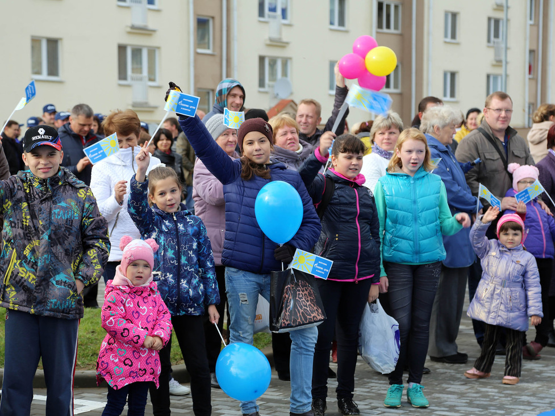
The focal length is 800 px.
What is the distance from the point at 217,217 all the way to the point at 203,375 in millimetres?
1674

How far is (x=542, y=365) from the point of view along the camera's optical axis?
25.3 ft

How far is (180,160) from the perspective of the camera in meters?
12.4

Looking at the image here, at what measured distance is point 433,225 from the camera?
6.38 metres

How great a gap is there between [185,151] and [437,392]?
712 cm

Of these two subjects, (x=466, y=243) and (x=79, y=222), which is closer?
(x=79, y=222)

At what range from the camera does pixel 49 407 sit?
4.68 meters

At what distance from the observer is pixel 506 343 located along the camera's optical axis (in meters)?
7.24

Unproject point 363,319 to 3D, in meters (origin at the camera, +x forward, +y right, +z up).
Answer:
(6.10, 0.66, -0.85)

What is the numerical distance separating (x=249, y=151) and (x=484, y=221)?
2330 mm

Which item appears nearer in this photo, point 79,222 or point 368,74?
point 79,222

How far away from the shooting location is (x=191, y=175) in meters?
12.7

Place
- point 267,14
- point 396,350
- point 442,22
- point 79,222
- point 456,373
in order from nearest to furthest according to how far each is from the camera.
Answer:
1. point 79,222
2. point 396,350
3. point 456,373
4. point 267,14
5. point 442,22

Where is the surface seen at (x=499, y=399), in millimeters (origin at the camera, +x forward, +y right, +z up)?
(6394, 1774, -1533)

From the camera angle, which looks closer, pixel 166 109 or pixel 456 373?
pixel 166 109

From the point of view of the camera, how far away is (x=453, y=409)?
6.05 m

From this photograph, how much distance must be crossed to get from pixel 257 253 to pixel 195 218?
50cm

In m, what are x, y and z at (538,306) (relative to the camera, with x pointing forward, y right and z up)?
(7.17, 2.35, -0.89)

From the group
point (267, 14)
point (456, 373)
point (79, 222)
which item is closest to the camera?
point (79, 222)

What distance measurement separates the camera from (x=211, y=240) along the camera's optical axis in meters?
6.66

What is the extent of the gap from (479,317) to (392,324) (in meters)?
1.63

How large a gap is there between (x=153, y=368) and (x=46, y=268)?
3.32ft

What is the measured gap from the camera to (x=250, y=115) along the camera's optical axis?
7550mm
